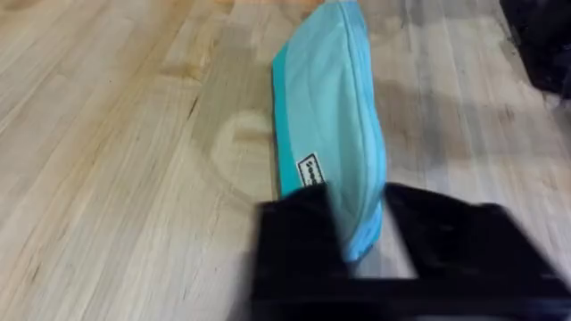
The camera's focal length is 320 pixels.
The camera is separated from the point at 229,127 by 30.1cm.
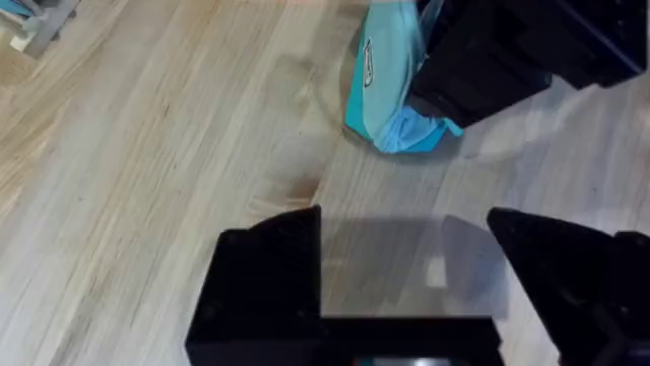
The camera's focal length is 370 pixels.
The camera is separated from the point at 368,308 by 28.3cm.
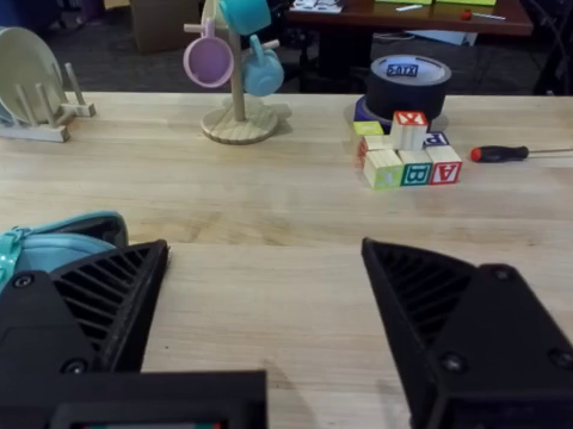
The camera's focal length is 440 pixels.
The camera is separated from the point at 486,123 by 57.9cm.
